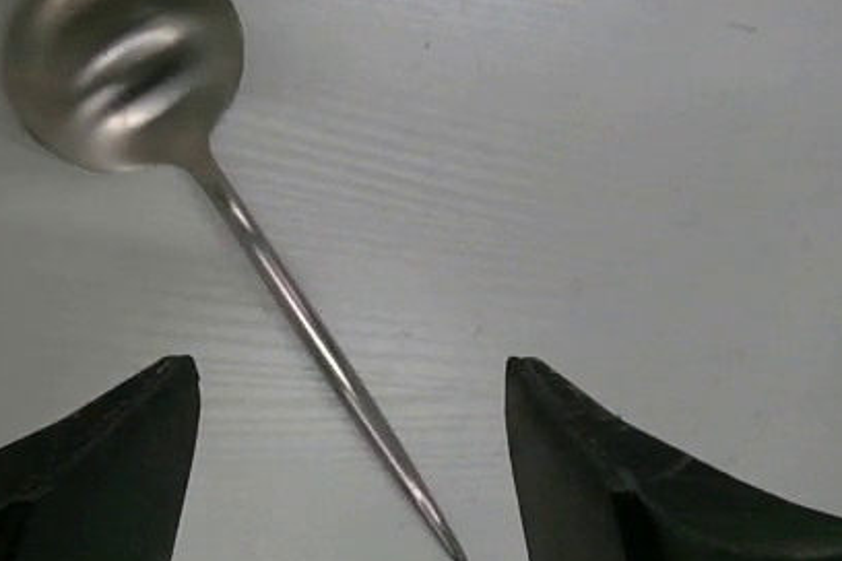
the silver spoon left-right relation to gripper	left
the silver spoon forward separation from the gripper tips along the approach axis	0.055 m
